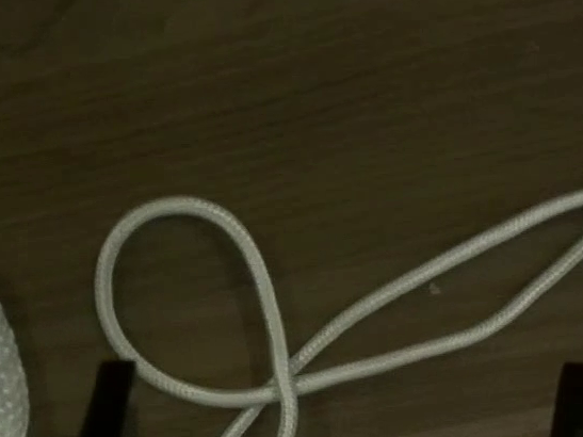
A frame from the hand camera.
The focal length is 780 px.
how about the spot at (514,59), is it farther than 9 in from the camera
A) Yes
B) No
A
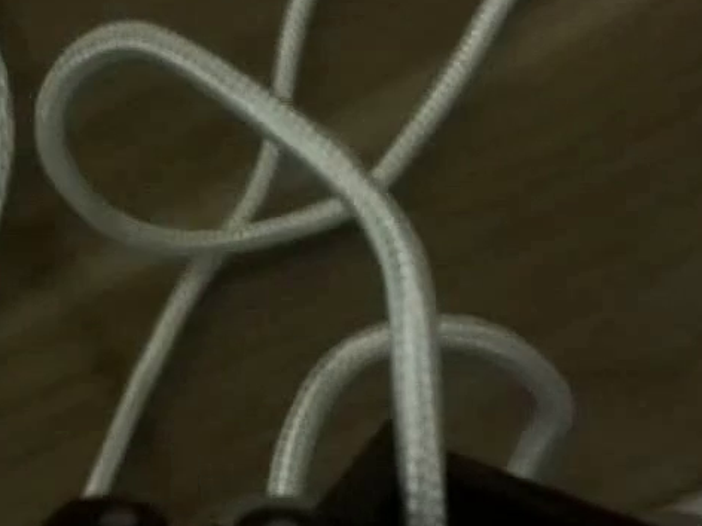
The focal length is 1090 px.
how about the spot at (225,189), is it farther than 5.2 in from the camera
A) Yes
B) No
A
